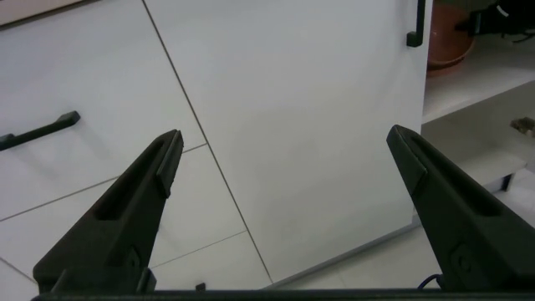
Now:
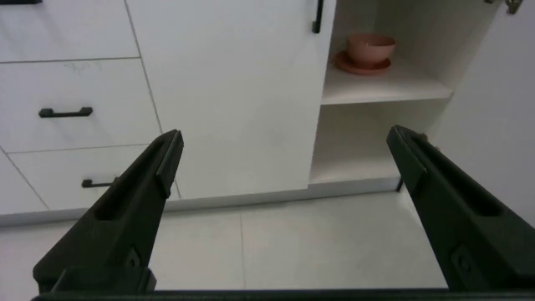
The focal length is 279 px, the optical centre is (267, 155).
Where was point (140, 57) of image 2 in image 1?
[206, 143]
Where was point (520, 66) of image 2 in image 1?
out of view
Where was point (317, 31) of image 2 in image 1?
[417, 44]
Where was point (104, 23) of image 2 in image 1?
[159, 118]
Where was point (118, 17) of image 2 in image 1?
[174, 104]
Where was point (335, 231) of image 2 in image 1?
hidden
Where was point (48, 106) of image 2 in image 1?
hidden
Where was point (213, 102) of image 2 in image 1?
[299, 165]
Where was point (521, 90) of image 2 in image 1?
out of view
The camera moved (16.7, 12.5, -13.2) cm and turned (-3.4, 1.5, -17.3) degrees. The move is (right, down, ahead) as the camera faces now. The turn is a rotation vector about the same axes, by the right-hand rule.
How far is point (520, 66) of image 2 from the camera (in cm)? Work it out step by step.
Same point in image 1: out of view, so can't triangulate
Depth by eye ≈ 58.7 cm
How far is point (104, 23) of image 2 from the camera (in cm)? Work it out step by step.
Same point in image 1: (159, 118)
Lens distortion: small
With the camera's turn undone = (159, 118) rotated by (3.4, -1.5, 17.3) degrees = (168, 68)
Disparity in x = 168 - 104 = 64 px
Pixels from centre = 168 - 267 = -99 px
Depth = (focal length · move right - pixels from centre · move ahead) / disparity = (279 · 16.7 - (-99) · (-13.2)) / 64 = (4659.3 - 1306.8) / 64 = 3352.5 / 64 = 52.4 cm
